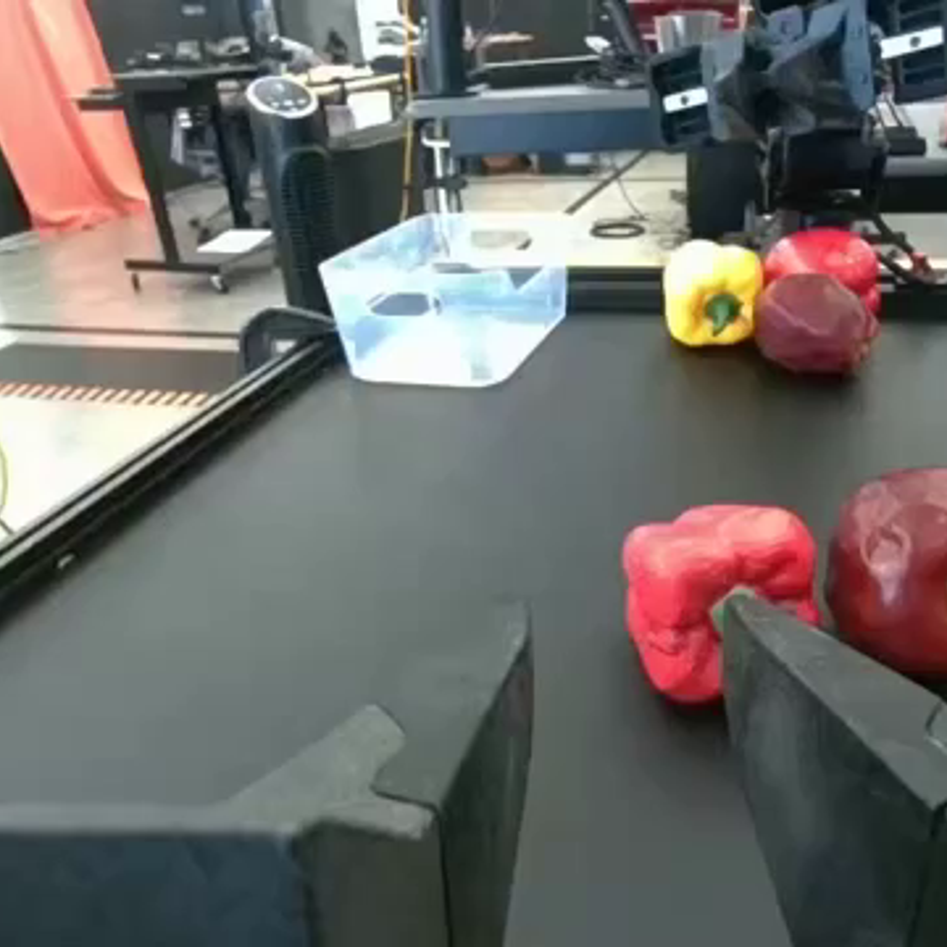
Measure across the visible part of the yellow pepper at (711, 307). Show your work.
Actual size ≈ 7.3 cm
Endpoints: (711, 243), (711, 345)
Size in the image = 345 - 243 = 102 px
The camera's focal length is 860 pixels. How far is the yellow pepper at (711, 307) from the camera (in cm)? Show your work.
Distance = focal length · actual size / size in the image = 860 · 7.3 / 102 = 61.5 cm
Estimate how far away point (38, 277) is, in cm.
448.8
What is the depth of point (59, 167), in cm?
515.6
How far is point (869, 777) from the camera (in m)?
0.07
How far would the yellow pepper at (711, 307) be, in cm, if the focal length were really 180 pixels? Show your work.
Distance = focal length · actual size / size in the image = 180 · 7.3 / 102 = 12.9 cm
